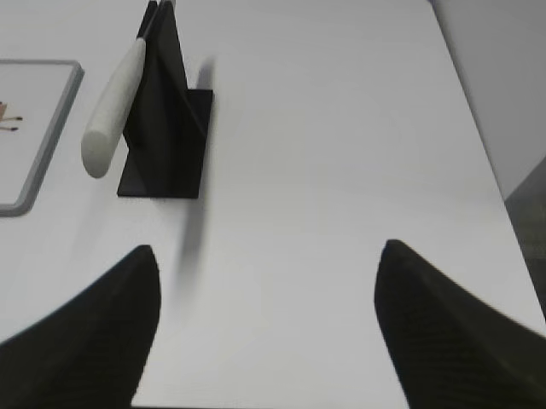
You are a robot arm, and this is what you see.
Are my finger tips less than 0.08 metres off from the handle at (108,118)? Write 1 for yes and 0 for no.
0
